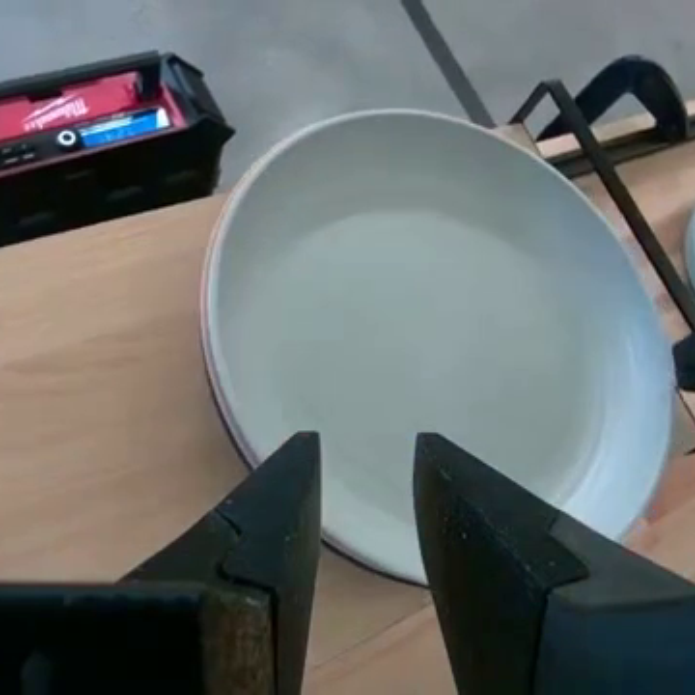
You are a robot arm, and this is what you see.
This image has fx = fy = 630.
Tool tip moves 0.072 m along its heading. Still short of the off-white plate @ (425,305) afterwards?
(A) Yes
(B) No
(A) Yes
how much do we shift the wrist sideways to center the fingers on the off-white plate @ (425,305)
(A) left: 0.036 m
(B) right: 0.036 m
(B) right: 0.036 m
